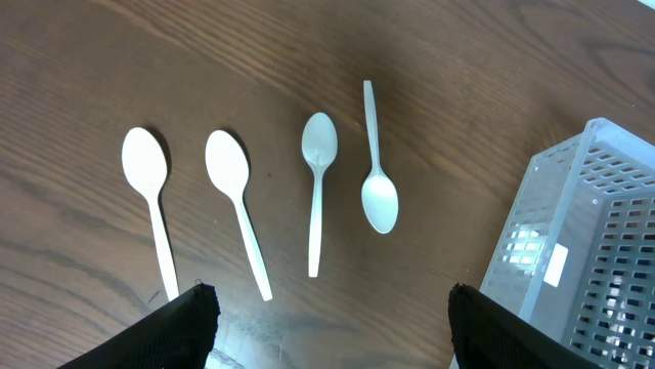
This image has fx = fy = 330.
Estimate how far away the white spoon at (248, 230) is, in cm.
32.1
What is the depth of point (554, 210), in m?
0.287
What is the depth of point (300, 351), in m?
0.315
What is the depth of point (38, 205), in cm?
30.4
